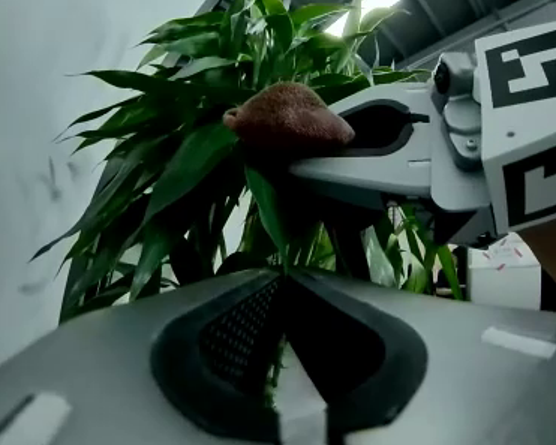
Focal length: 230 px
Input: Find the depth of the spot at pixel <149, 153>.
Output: 0.234 meters
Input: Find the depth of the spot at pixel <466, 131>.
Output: 0.087 meters
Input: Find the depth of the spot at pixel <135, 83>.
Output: 0.142 meters
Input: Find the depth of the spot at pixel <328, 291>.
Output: 0.087 meters
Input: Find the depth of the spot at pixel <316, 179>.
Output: 0.142 meters
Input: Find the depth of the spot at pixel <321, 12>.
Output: 0.284 meters
